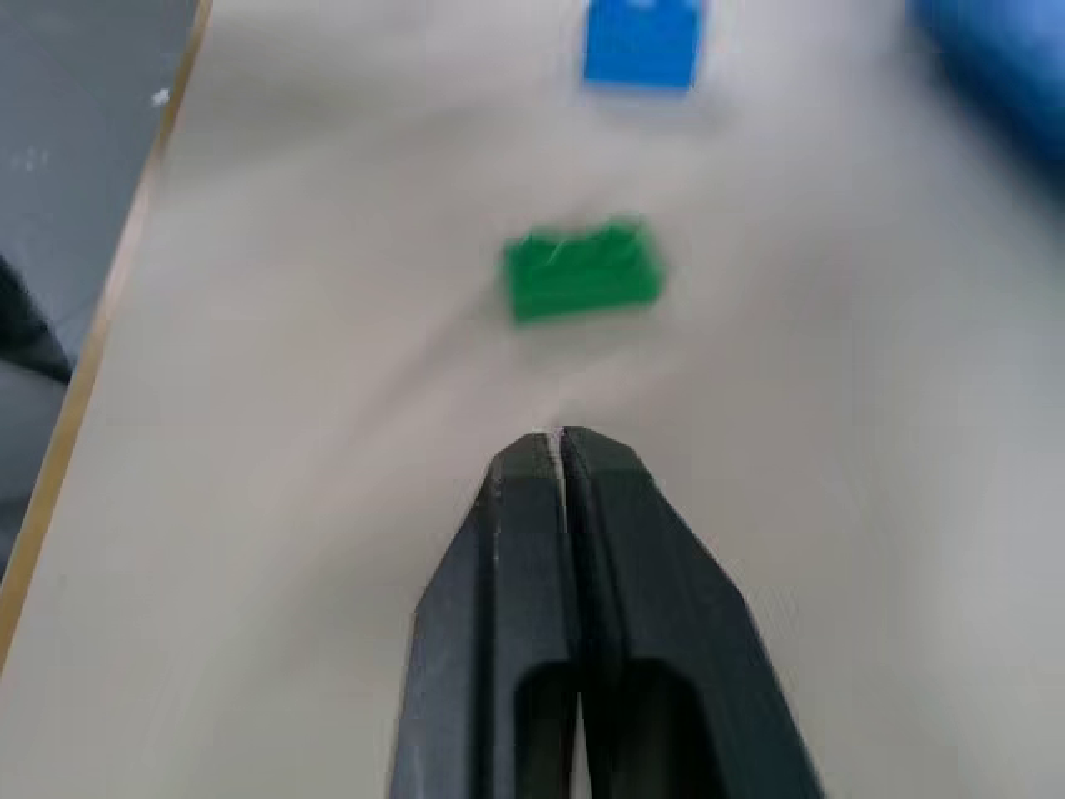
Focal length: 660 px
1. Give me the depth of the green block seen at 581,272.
Maybe 13.4 cm.
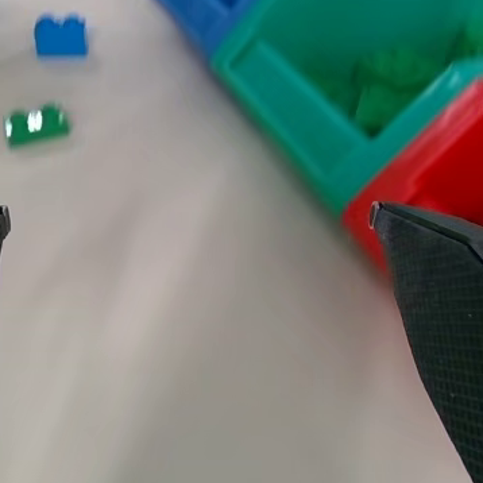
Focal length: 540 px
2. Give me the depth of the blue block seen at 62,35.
Maybe 33.6 cm.
